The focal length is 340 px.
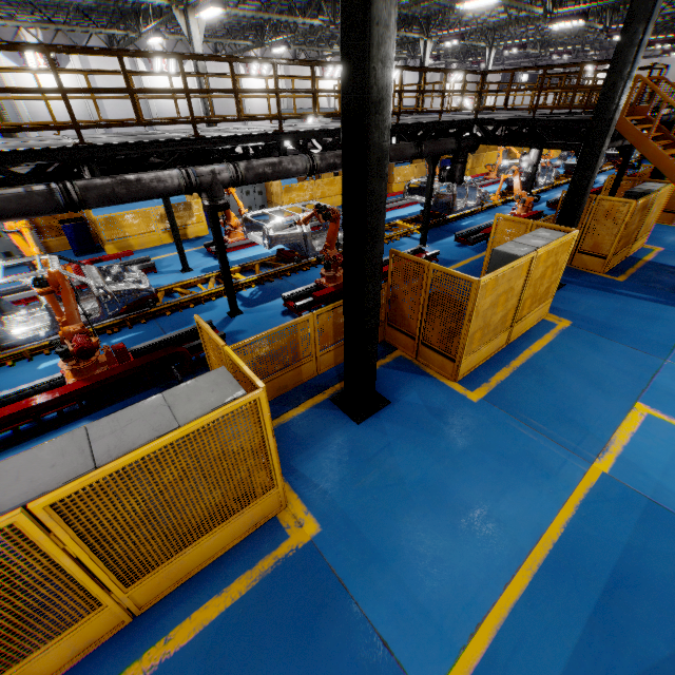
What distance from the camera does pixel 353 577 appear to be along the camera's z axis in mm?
4055

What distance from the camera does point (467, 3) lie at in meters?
12.5

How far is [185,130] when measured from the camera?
9250mm

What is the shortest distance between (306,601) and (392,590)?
1008mm

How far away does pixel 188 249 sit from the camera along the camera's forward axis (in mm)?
13648

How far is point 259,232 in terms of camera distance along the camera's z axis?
460 inches

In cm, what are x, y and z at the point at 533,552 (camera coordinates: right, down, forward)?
(246, 270, 424)

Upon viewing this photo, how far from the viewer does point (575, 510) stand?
465cm

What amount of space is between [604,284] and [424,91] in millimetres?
7988

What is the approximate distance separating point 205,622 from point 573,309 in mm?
10285

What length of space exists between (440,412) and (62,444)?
5384 millimetres

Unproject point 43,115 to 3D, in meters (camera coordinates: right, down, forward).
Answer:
(-19.89, -15.04, 22.86)

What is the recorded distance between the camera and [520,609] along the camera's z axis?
3770 millimetres

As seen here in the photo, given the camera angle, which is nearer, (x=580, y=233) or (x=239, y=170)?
(x=239, y=170)

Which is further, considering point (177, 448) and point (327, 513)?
point (327, 513)

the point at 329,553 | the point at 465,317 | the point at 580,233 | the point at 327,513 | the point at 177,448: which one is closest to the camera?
the point at 177,448

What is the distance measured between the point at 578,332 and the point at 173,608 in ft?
31.0

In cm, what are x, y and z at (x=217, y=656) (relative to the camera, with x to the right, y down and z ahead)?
(-124, 330, 349)

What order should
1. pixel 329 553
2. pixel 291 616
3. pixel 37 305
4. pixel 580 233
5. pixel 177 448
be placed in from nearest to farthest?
pixel 177 448, pixel 291 616, pixel 329 553, pixel 37 305, pixel 580 233

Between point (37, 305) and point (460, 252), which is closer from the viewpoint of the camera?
point (37, 305)

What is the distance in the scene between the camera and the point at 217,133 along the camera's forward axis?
779 cm

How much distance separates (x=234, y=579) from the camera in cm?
406

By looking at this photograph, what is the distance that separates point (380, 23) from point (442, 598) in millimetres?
6124
